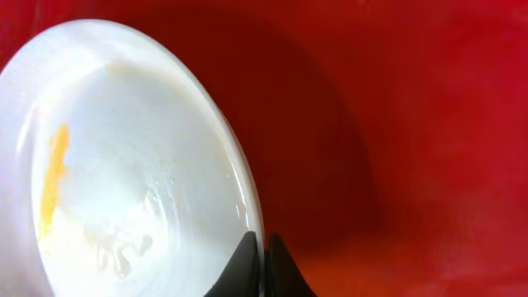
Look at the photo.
To line the hand up with the plate at <124, 165>, how far left or right, and how far up or down? (Unit: inches)
It may not be in the frame, in which case answer "null".
Answer:
2.5 in to the left and 0.5 in up
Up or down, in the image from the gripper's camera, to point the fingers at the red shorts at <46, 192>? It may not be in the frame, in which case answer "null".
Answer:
null
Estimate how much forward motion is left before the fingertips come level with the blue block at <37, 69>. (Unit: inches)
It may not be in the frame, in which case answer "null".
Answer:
null
